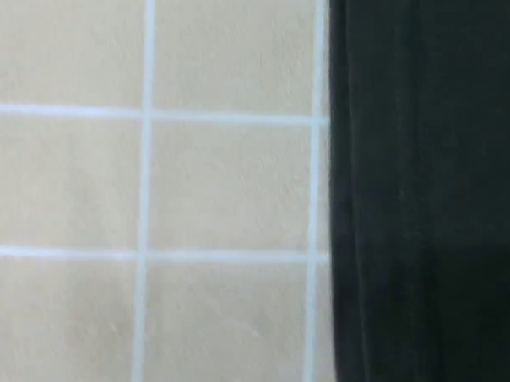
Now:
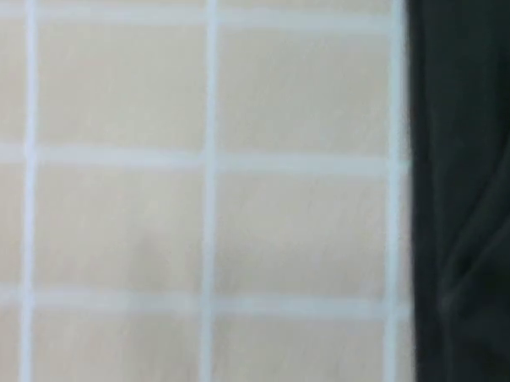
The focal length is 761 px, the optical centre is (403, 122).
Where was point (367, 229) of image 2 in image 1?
[293, 176]
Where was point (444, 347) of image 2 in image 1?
[362, 281]
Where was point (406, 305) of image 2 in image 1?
[328, 244]
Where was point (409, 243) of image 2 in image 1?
[331, 188]
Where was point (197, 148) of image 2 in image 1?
[135, 103]
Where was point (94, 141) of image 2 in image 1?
[38, 95]
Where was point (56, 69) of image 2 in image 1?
[1, 28]
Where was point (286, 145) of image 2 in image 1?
[219, 100]
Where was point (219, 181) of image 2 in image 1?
[156, 133]
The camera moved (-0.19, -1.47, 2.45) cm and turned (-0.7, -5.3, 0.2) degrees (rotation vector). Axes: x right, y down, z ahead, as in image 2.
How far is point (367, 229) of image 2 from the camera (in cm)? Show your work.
In image 1: (293, 176)
Lens distortion: small
With the camera's turn undone = (293, 176) rotated by (0.7, 5.3, -0.2) degrees = (364, 166)
Parallax in y = 166 - 229 = -63 px
Pixels from centre = 166 - 122 = 44 px
Depth = (focal length × move down - pixels from centre × move ahead) / parallax = (761 × (-1.47) - 44 × 2.45) / (-63) = (-1118.67 - 107.8) / (-63) = -1226.47 / (-63) = 19.5 cm
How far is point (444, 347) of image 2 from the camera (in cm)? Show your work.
In image 1: (362, 281)
Lens distortion: small
With the camera's turn undone = (362, 281) rotated by (0.7, 5.3, -0.2) degrees = (433, 271)
Parallax in y = 271 - 347 = -76 px
Pixels from centre = 271 - 122 = 149 px
Depth = (focal length × move down - pixels from centre × move ahead) / parallax = (761 × (-1.47) - 149 × 2.45) / (-76) = (-1118.67 - 365.05) / (-76) = -1483.72 / (-76) = 19.5 cm
